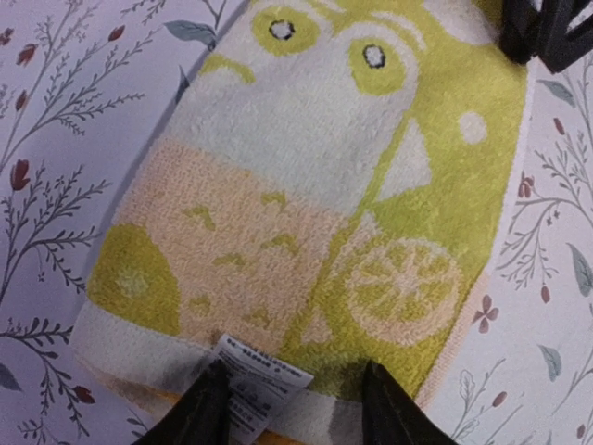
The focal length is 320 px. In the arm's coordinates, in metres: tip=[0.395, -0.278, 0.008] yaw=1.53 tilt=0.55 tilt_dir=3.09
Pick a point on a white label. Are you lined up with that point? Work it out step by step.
White label: at (264, 382)
Spot straight below the gripper: (295, 378)
Error right in the picture ≈ -0.009 m
Error up in the picture ≈ 0.001 m
Picture right, in the arm's axes = (cos(yaw), sin(yaw)) = (cos(1.53), sin(1.53)) = (0.041, 0.999)
Picture up, in the arm's axes = (-sin(yaw), cos(yaw)) = (-0.999, 0.041)
Move = error right · picture right + error up · picture up = -0.009 · (0.041, 0.999) + 0.001 · (-0.999, 0.041) = (-0.001, -0.009) m
New position = tip + move = (0.395, -0.278) + (-0.001, -0.009) = (0.394, -0.287) m
Length of the move = √((-0.001)² + (-0.009)²) = 0.009 m
Lined up (within 0.02 m)? 0.009 < 0.02, so yes
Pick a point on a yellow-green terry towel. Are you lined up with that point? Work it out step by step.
Yellow-green terry towel: at (313, 213)
Spot straight below the gripper: (295, 378)
Error right in the picture ≈ 0.006 m
Error up in the picture ≈ 0.052 m
Picture right, in the arm's axes = (cos(yaw), sin(yaw)) = (cos(1.53), sin(1.53)) = (0.041, 0.999)
Picture up, in the arm's axes = (-sin(yaw), cos(yaw)) = (-0.999, 0.041)
Move = error right · picture right + error up · picture up = 0.006 · (0.041, 0.999) + 0.052 · (-0.999, 0.041) = (-0.052, 0.008) m
New position = tip + move = (0.395, -0.278) + (-0.052, 0.008) = (0.343, -0.270) m
Length of the move = √((-0.052)² + 0.008²) = 0.053 m
Lined up (within 0.02 m)? 0.053 ≥ 0.02, so no
